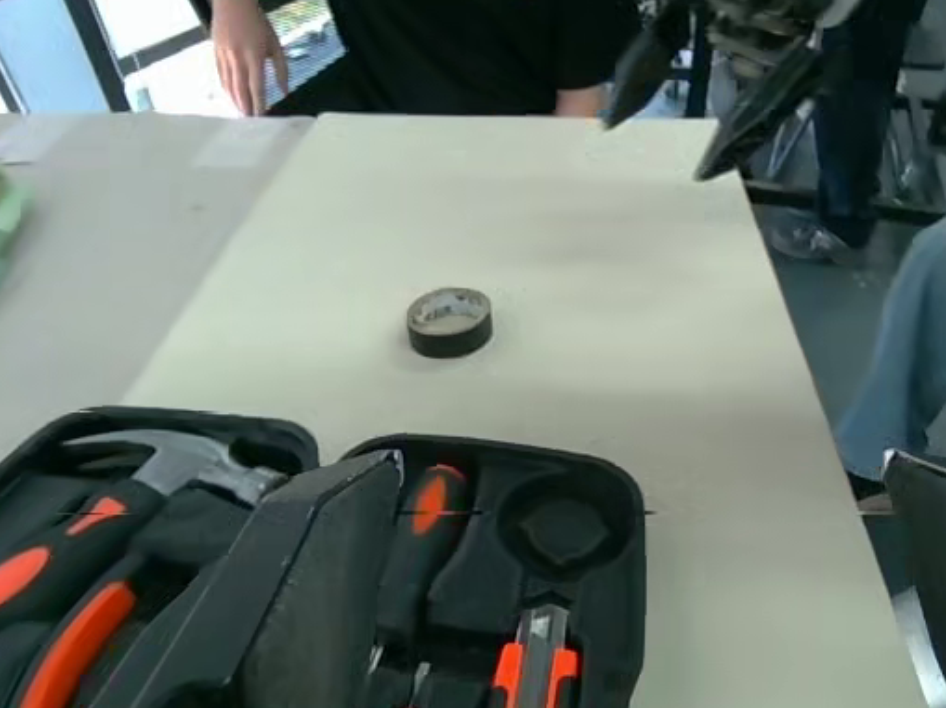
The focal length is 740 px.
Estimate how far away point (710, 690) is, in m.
0.277
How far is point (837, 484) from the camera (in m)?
0.357
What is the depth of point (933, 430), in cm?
99.7
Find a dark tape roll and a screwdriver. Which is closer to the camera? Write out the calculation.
Dark tape roll: pixel (450, 324), depth ≈ 43.2 cm
Screwdriver: pixel (433, 515), depth ≈ 30.5 cm
Depths: 30.5 < 43.2
Closer: screwdriver
